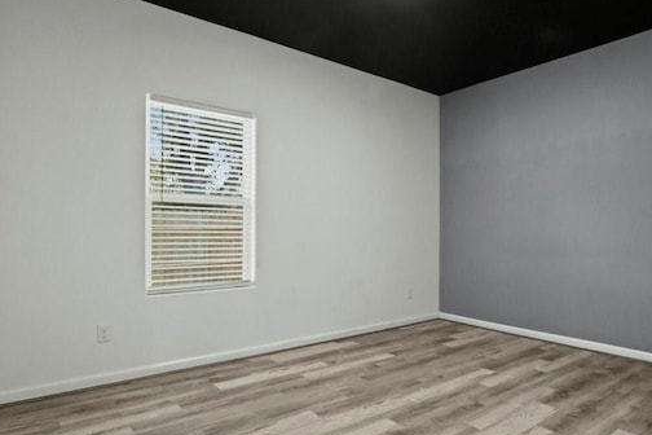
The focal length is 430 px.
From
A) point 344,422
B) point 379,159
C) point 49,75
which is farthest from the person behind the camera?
point 379,159

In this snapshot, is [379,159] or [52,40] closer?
[52,40]

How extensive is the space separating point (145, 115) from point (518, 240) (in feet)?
12.2

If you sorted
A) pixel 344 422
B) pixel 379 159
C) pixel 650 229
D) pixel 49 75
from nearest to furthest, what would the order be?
pixel 344 422, pixel 49 75, pixel 650 229, pixel 379 159

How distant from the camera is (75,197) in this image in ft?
9.44

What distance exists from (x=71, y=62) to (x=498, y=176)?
4046mm

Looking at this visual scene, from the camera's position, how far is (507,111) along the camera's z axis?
4.64 m

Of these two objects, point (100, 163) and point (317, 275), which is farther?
point (317, 275)

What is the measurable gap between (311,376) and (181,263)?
1316 millimetres

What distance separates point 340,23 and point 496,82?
2113mm

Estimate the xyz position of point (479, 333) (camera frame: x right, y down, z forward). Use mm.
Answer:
(1620, 1225, 4489)

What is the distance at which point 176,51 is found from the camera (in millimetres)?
3338

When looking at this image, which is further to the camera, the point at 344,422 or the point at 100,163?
the point at 100,163

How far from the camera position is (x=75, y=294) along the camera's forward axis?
2.85m

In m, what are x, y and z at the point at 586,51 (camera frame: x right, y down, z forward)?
(2.42, -1.54, 4.01)

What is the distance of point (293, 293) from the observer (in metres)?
3.95

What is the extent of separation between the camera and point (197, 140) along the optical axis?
3.45m

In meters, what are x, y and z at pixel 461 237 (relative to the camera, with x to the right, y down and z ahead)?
(1.60, 0.24, 5.04)

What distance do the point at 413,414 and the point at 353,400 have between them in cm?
39

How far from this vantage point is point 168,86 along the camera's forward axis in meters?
3.29

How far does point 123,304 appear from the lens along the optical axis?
3044 millimetres

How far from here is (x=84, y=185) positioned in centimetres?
291

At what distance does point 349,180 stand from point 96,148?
233 cm
